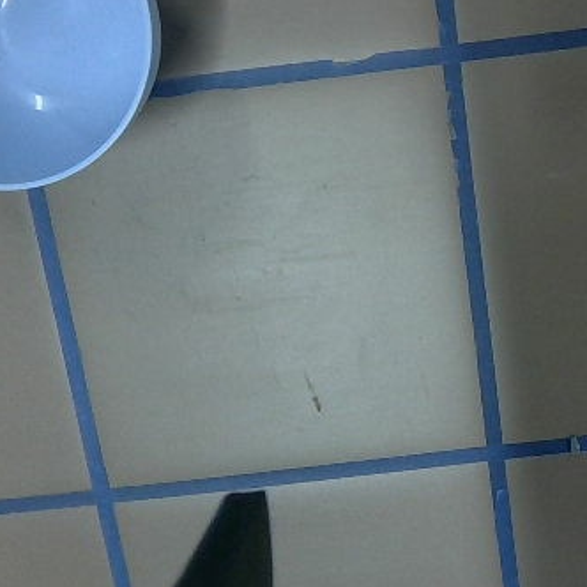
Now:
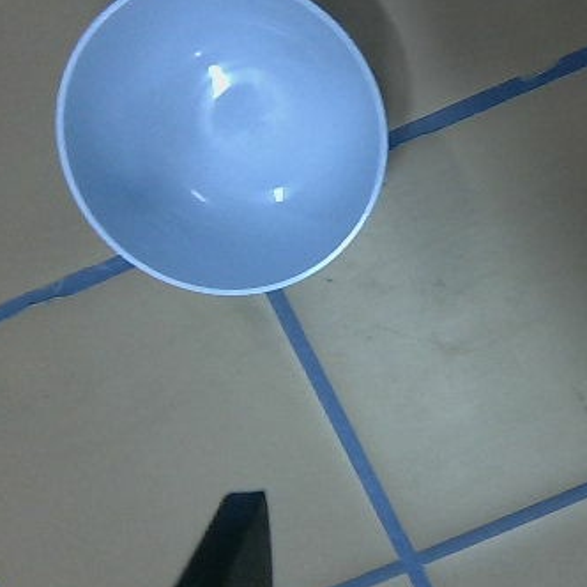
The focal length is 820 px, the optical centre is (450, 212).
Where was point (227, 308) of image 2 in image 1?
out of view
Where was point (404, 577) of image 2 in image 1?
[92, 508]
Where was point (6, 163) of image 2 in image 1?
out of view
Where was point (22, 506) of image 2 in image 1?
out of view
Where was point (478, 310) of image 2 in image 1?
[232, 273]
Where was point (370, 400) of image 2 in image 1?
[103, 329]
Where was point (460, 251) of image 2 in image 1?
[229, 211]
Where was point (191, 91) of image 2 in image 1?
out of view
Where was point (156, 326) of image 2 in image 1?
out of view
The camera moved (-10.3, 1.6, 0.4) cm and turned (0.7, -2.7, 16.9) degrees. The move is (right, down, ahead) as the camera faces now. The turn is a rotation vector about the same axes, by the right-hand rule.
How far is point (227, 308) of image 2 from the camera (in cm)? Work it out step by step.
Same point in image 1: out of view, so can't triangulate
Estimated depth ≈ 46.5 cm
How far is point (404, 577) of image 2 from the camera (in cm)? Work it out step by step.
Same point in image 1: (92, 508)
Lens distortion: small
Without the rotation = (92, 508) rotated by (-0.7, 2.7, -16.9) degrees = (236, 599)
Parallax in x = 236 - 404 = -168 px
Pixels from centre = 236 - 450 = -214 px
Depth = (focal length · move right - pixels from centre · move ahead) / parallax = (820 · (-10.3) - (-214) · 0.4) / (-168) = (-8446 - (-85.6)) / (-168) = -8360.4 / (-168) = 49.8 cm
